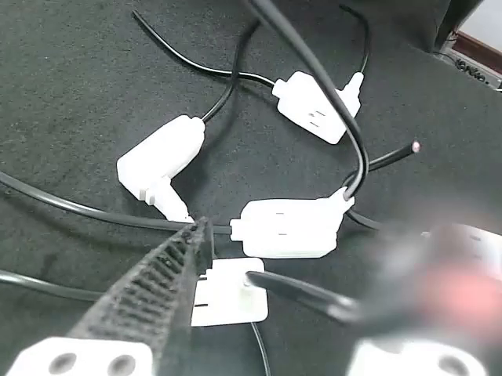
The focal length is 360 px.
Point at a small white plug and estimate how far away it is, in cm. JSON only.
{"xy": [274, 229], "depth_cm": 19.0}
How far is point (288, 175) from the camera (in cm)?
23.0
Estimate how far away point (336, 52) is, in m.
0.291
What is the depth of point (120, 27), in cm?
26.5
